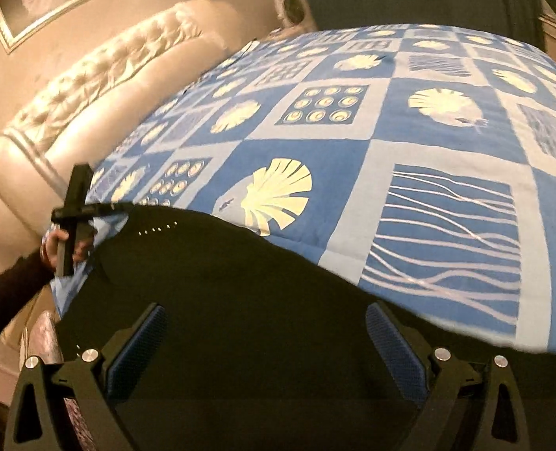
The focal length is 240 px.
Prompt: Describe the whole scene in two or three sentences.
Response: A bed with a blue and white patterned cover stands beside a cream, tufted headboard, and a dark cloth covers the nearer part of it. On the left, a hand holds a black device by the edge of the dark cloth. Two gripper fingers with blue-grey pads reach in from the bottom of the view.

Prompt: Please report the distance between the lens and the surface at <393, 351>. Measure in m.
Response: 0.08

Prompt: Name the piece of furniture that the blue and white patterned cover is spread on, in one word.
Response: Bed

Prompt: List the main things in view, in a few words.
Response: Bed, patterned bedspread, dark cloth, tufted headboard, gripper fingers, hand holding a black device

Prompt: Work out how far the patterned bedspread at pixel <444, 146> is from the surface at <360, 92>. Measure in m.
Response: 0.21

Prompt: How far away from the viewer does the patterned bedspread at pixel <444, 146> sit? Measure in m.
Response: 0.23

